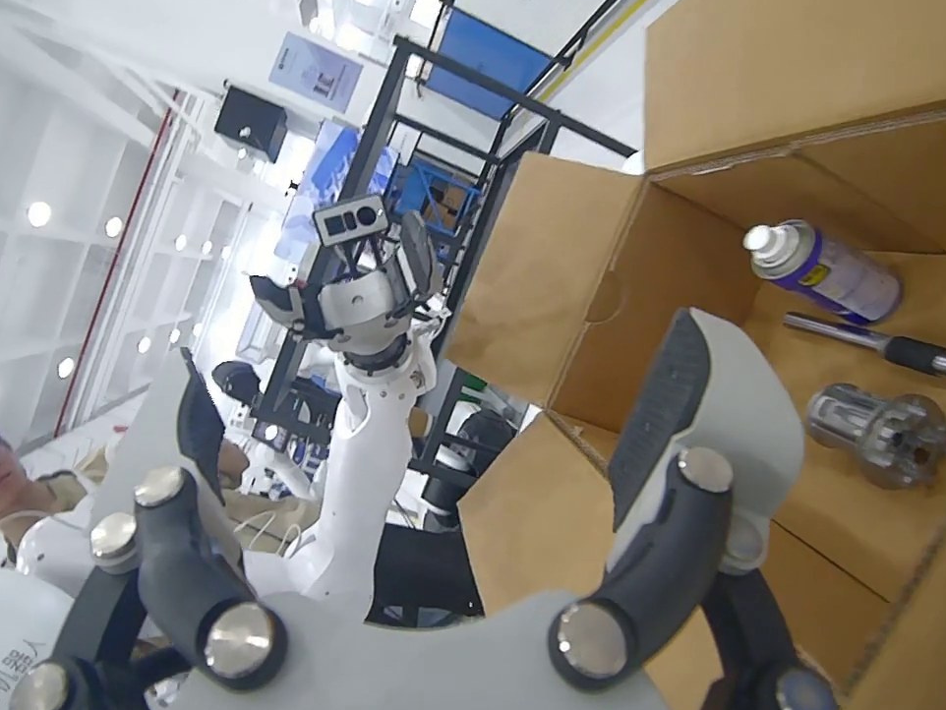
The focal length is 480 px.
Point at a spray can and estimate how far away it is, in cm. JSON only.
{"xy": [794, 254], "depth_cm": 30.3}
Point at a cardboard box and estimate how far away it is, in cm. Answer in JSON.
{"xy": [876, 74], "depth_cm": 20.2}
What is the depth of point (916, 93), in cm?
18.6
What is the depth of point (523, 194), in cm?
46.4
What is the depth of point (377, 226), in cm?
42.3
